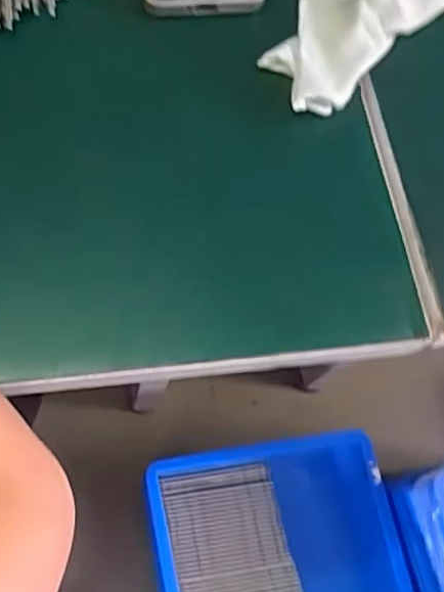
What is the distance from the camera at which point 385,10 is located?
38.4 cm

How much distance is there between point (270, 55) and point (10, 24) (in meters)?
0.154

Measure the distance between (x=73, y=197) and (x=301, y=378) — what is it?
0.746 metres

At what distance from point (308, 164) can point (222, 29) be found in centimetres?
9.7

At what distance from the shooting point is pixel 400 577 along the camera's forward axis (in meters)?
0.854

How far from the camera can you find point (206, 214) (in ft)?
1.315

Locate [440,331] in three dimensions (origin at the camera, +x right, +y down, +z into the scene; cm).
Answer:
(10.8, 2.0, 34.1)

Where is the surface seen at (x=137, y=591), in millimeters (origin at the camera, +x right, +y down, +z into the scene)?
(-148, 506, 1002)

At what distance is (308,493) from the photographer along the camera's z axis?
88.2 centimetres

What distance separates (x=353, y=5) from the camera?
0.383m

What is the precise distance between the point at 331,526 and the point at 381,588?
0.322 feet

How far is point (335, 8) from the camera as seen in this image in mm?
386

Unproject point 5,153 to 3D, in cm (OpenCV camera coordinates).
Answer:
(-13.1, -8.5, 35.0)

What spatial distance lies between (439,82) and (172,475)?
1.899 feet

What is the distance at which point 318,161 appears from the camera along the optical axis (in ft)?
1.246

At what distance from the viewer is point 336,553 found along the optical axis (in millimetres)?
876

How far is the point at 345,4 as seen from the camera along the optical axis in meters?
0.386
